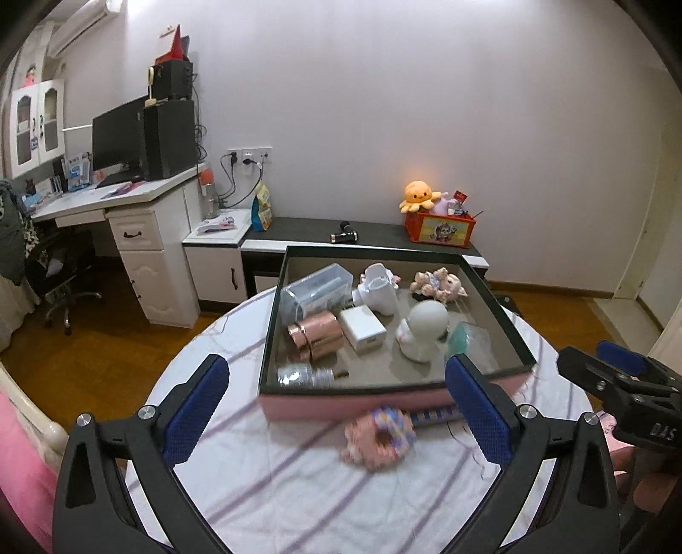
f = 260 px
[request] Calculate the distance from the pink box at (362, 403) to the round table at (299, 490). In millimeters, please.
[reply] 96
[request] Calculate the distance from the blurred pink block toy at (380, 435) to the point at (170, 185). In millimeters, please.
[reply] 1168
[request] Calculate the distance from the point at (471, 373) to the point at (267, 148). In millimeters, please.
[reply] 1381
[request] Calculate the distance from the point at (533, 351) to the point at (507, 269). In millimeters, please.
[reply] 1590
[request] Calculate the distance from the point at (507, 411) to the point at (517, 181). In millimeters, please.
[reply] 1693
[request] How do the point at (507, 411) and the round table at (299, 490) compare, which is closer to the camera?
[reply] point at (507, 411)
